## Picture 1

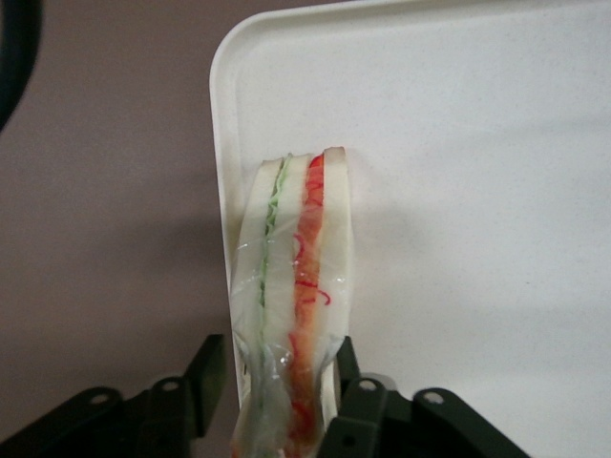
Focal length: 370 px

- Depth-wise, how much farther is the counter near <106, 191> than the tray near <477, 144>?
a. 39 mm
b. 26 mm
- a
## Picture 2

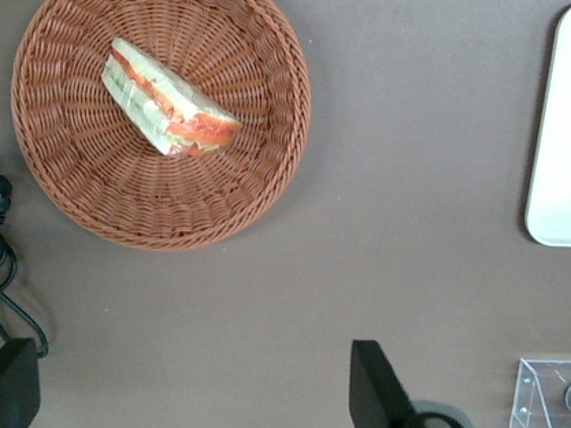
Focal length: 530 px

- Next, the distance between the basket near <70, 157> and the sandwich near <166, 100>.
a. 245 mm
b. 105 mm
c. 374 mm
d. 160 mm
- d
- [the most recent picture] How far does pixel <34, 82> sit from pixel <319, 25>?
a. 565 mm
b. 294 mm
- b
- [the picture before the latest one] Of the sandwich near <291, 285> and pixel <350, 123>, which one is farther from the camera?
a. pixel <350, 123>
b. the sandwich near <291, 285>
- a
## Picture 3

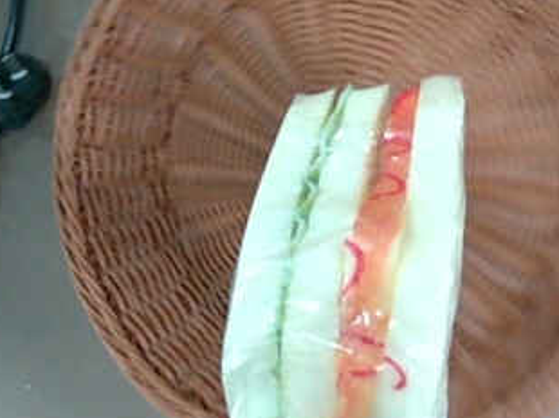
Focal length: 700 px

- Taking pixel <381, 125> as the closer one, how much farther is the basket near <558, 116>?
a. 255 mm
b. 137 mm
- b
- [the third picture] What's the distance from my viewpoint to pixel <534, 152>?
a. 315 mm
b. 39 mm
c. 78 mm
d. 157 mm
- a
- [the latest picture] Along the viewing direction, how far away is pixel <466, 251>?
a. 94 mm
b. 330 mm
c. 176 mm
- b
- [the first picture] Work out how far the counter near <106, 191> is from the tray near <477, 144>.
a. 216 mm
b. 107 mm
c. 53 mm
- a
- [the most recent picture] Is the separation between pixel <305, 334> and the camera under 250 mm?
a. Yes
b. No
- a
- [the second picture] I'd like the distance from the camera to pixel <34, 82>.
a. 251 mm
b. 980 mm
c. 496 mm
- c
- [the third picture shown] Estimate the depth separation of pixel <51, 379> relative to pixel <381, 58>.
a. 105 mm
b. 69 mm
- a
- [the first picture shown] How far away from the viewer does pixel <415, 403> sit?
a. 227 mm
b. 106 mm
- b
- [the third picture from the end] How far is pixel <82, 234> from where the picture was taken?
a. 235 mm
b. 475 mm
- a
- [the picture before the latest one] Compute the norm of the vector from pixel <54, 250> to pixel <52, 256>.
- 7 mm
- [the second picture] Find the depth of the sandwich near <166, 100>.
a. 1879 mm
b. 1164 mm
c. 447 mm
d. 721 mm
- c
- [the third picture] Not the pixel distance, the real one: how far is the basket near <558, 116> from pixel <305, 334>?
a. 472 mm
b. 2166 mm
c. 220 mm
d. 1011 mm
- c
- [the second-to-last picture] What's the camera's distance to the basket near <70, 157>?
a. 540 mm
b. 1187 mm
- a
